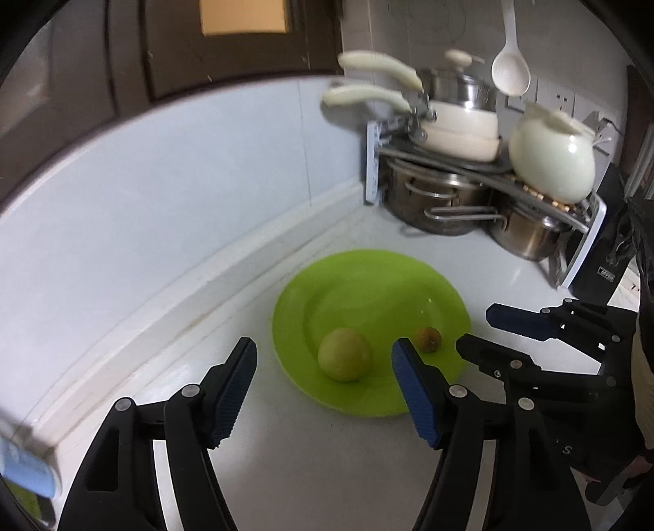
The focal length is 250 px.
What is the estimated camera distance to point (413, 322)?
0.273 metres

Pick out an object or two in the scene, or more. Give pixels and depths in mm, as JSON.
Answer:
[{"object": "metal rack", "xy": [505, 184], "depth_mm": 273}, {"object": "green plate", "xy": [368, 286], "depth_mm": 317}, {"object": "round green fruit", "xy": [344, 354], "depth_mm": 208}, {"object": "small brownish fruit", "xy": [428, 339], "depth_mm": 230}, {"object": "low white backsplash ledge", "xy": [204, 278], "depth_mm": 285}]

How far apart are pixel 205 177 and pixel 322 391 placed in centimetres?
25.0

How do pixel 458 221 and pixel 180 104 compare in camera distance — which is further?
pixel 458 221

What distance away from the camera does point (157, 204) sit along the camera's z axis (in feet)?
0.685

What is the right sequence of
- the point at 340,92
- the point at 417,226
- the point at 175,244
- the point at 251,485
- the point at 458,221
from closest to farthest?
the point at 251,485 → the point at 175,244 → the point at 340,92 → the point at 458,221 → the point at 417,226

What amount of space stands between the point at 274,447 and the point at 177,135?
313 mm

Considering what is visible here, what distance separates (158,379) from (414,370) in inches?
11.25

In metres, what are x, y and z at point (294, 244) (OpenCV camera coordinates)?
(-0.045, -0.050, 0.378)

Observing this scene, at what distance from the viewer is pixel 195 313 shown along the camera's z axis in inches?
11.31

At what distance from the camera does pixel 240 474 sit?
6.54 inches

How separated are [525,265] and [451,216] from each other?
7.23 inches

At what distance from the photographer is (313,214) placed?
1.254 ft

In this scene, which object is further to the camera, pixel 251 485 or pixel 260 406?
pixel 260 406

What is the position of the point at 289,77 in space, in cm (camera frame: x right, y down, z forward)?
(-5.5, -31.2, 29.8)

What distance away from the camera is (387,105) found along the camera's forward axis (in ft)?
1.337

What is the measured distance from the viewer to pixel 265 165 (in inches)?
11.46

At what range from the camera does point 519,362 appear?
0.321ft
